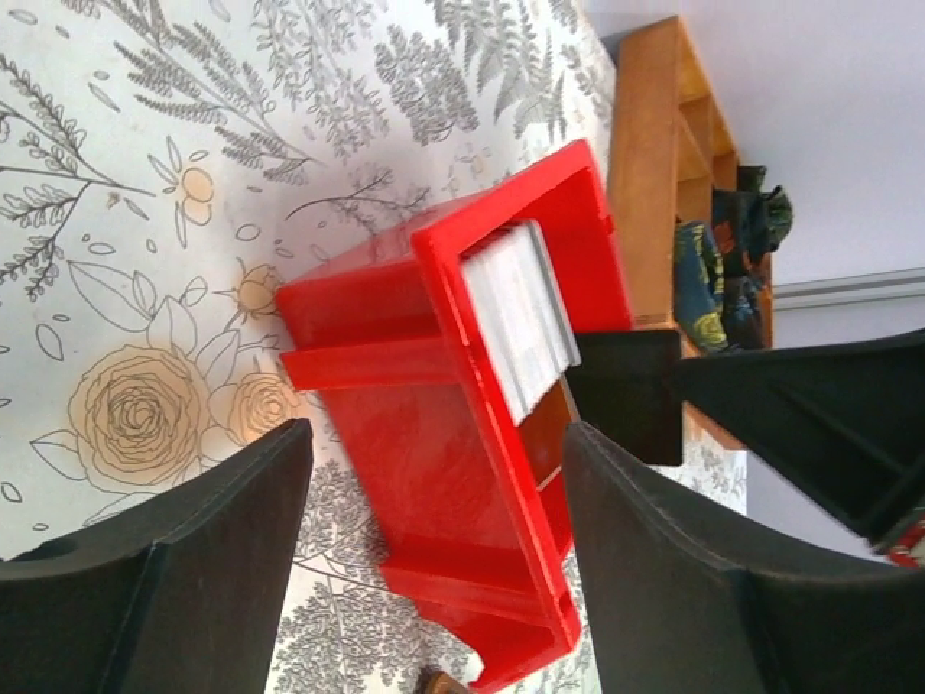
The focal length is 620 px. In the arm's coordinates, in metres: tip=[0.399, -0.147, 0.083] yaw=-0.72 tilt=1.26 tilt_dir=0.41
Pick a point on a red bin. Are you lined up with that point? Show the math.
Red bin: at (390, 354)
Going straight down, the gripper lands at: (241, 436)
Gap right in the image ≈ 0.012 m
Gap up in the image ≈ 0.023 m
Image right, in the arm's axes = (cos(yaw), sin(yaw)) = (cos(-0.72), sin(-0.72)) = (0.752, -0.659)
Image up, in the arm's axes = (-sin(yaw), cos(yaw)) = (0.659, 0.752)
Move = gap right × image right + gap up × image up = 0.012 × (0.752, -0.659) + 0.023 × (0.659, 0.752) = (0.024, 0.009) m
New position = tip + move = (0.399, -0.147) + (0.024, 0.009) = (0.423, -0.138) m
Distance to move = √(0.024² + 0.009²) = 0.026 m
Lined up (within 0.02 m)? 0.026 ≥ 0.02, so no
